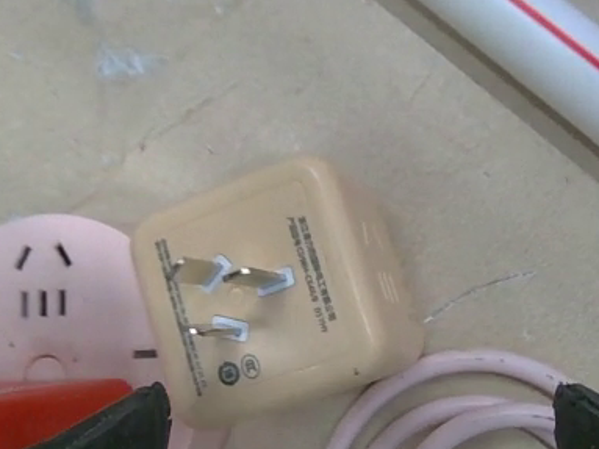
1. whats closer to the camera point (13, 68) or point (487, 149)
point (487, 149)
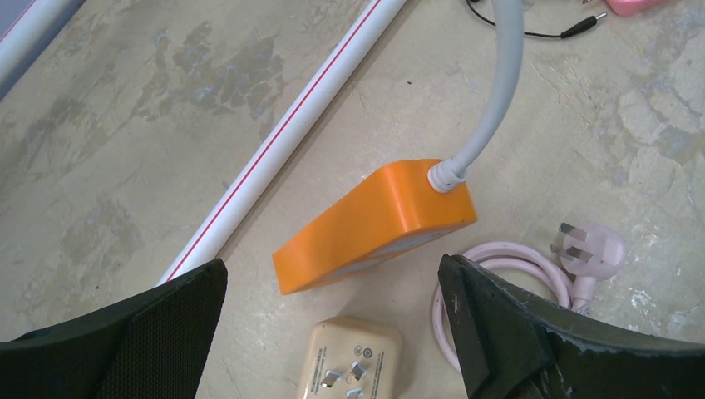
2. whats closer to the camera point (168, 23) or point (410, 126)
point (410, 126)
